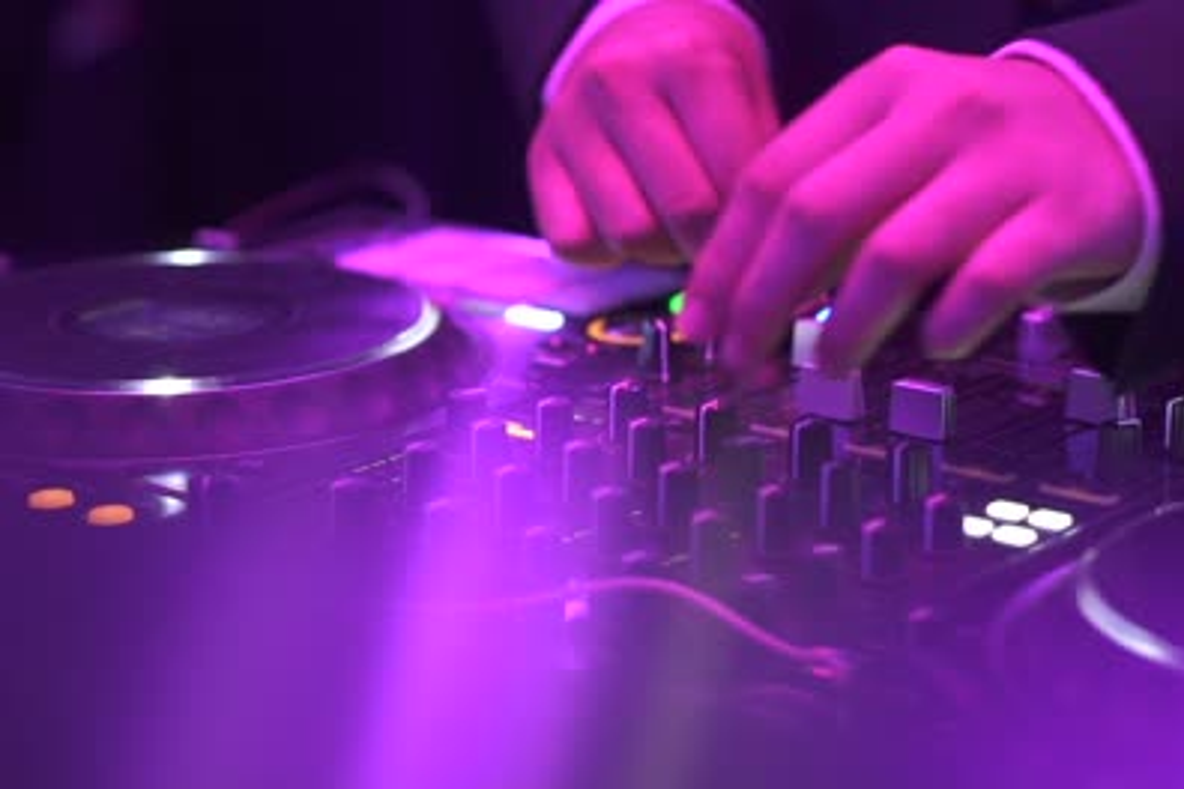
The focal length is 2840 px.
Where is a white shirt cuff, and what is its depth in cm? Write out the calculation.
Location: (1137, 165)
Edges: (1068, 55), (1140, 306)
Apparent span = √((1140 − 1068)² + (306 − 55)²) = 261 px
Actual span ≈ 8.0 cm
Depth = focal length × actual span ÷ apparent span = 2840 × 8.0 ÷ 261 = 87.0 cm
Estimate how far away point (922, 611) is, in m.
0.743
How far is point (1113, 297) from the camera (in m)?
0.872
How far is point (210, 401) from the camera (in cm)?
91.4
